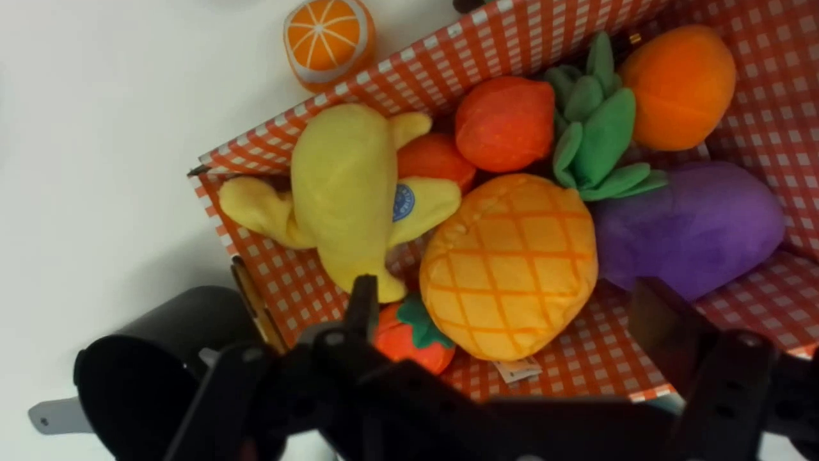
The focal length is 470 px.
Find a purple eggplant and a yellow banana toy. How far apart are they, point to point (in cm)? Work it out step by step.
Purple eggplant: at (697, 225), depth ≈ 21.0 cm
Yellow banana toy: at (345, 192), depth ≈ 19.7 cm
Gap in the image plane ≈ 15.6 cm
Depth gap = 21.0 - 19.7 = 1.3 cm
Straight-line distance = sqrt(gap in the image plane^2 + depth gap^2) = sqrt(15.6^2 + 1.3^2) = 15.7 cm
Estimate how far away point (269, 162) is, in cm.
24.0
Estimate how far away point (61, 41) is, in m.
0.326
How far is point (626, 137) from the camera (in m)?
0.218
